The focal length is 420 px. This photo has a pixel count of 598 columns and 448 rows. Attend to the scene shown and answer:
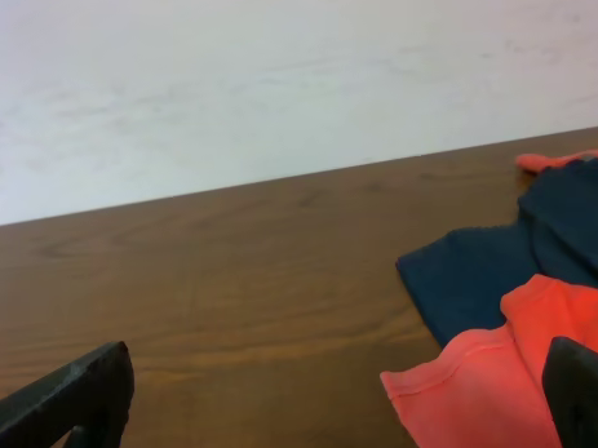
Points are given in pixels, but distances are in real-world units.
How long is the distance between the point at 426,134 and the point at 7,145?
0.573 meters

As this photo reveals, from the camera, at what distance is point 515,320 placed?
28.0cm

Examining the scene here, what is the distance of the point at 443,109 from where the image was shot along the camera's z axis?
0.570 m

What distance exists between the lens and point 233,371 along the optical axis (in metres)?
0.324

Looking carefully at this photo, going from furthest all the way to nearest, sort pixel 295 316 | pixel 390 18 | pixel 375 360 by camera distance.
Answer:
pixel 390 18
pixel 295 316
pixel 375 360

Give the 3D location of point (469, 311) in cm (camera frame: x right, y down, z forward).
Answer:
(13.1, 6.7, 31.1)

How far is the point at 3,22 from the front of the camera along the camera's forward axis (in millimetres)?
519

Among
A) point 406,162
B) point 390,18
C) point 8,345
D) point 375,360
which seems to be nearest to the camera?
point 375,360

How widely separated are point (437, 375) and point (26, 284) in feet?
1.471

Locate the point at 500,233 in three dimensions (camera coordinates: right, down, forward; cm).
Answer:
(19.0, 0.9, 37.9)

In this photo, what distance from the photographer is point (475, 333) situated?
0.947 ft

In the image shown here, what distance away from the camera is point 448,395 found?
0.262m

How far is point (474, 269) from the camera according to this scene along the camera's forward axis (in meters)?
0.347

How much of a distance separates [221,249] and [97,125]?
25.9cm

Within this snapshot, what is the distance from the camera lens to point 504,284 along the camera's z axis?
32.3cm

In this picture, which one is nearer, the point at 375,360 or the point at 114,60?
the point at 375,360

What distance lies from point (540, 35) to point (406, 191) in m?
0.278

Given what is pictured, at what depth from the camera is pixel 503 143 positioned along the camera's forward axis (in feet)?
1.950

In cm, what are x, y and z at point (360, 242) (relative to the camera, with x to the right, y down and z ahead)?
(6.7, 1.9, 44.3)

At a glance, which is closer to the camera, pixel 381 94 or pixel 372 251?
pixel 372 251

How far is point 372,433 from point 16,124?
0.584 m

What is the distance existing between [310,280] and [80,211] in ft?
1.349

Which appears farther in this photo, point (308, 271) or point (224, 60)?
point (224, 60)
